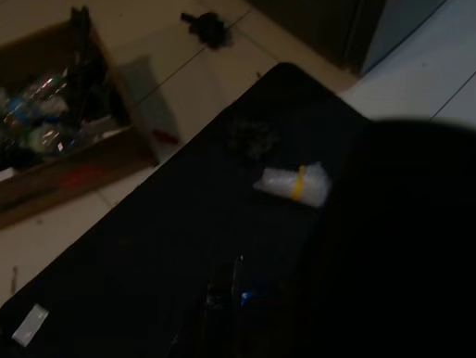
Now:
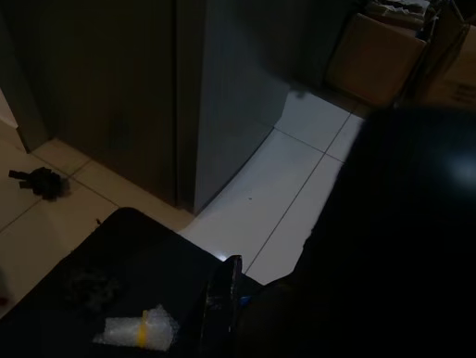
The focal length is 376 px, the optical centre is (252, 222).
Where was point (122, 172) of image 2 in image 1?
[286, 22]
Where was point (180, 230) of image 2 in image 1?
[340, 92]
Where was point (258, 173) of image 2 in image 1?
[438, 35]
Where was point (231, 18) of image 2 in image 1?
out of view
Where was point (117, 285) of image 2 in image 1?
[276, 138]
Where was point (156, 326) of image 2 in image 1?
[312, 181]
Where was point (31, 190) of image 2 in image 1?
[197, 36]
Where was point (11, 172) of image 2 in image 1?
[183, 15]
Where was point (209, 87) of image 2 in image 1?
out of view
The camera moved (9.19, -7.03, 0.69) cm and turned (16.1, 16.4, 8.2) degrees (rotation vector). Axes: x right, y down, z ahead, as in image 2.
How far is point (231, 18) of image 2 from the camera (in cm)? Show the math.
Match in image 1: out of view, so can't triangulate
Depth by eye ≈ 57.1 cm
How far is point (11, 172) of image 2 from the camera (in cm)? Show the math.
Match in image 1: (183, 15)
Lens distortion: small
With the camera's turn undone = (183, 15) rotated by (-16.1, -16.4, -8.2) degrees = (54, 142)
Disparity in x = 54 - 11 = 43 px
Pixels from centre = 54 - 252 = -198 px
Depth = (focal length × move right - pixels from centre × move ahead) / disparity = (376 × 9.19 - (-198) × 0.69) / 43 = (3455.44 - (-136.62)) / 43 = 3592.06 / 43 = 83.5 cm
